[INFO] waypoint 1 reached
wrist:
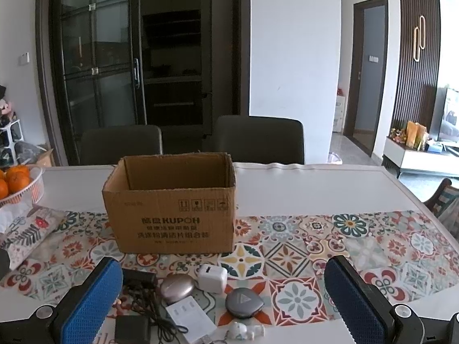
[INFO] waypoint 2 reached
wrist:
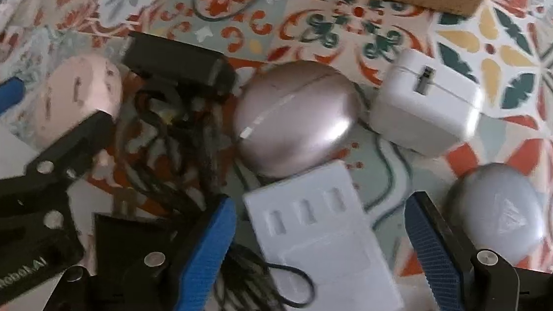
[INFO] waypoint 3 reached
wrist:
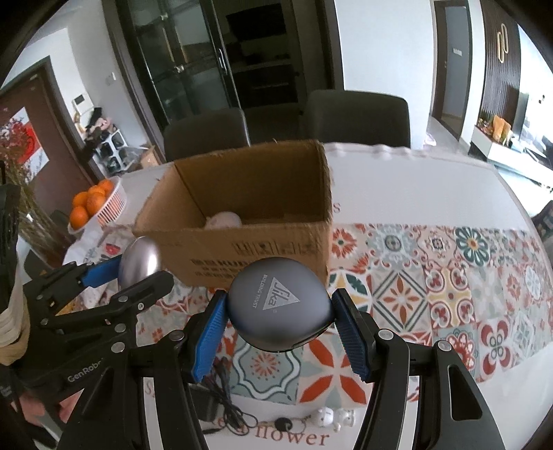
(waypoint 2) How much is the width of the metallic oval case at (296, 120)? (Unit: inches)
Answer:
2.4
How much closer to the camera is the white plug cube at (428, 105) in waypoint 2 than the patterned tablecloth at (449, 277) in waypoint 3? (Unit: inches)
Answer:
5.6
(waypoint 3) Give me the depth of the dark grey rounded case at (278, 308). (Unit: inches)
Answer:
3.8
